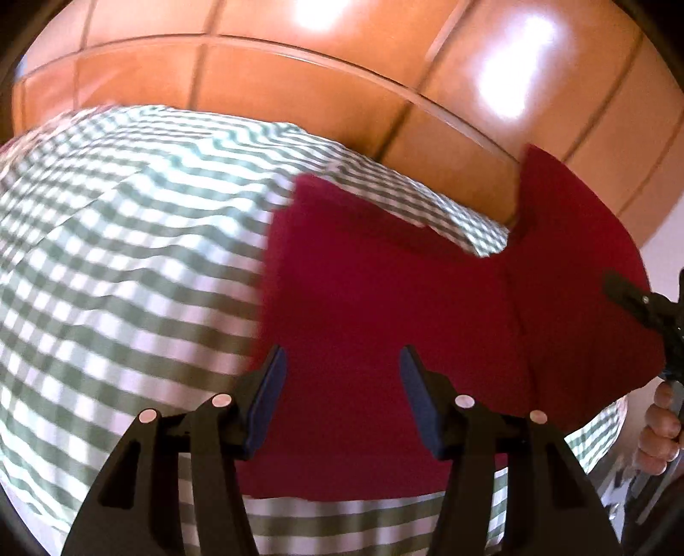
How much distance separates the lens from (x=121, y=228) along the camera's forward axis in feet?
0.562

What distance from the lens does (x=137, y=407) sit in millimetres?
108

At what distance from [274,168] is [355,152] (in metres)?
0.204

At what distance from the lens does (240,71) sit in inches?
12.92

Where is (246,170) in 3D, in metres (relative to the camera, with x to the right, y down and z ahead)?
(-0.108, -0.132, 0.265)

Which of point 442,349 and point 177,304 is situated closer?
point 177,304

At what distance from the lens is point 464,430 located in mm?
64

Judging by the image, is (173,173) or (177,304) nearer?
(177,304)

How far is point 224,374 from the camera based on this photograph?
149 mm

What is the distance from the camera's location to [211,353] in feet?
0.504

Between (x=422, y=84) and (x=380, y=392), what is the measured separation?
1.598ft

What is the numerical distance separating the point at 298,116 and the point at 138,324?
0.445 meters

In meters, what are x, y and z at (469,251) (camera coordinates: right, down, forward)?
(0.191, -0.051, 0.355)

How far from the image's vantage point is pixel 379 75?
13.69 inches

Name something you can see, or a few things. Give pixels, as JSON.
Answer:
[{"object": "dark red cloth", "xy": [385, 308]}]

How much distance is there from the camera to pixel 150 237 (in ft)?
0.598

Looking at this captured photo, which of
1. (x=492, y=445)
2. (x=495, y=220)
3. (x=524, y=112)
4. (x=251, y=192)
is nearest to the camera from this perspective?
(x=492, y=445)
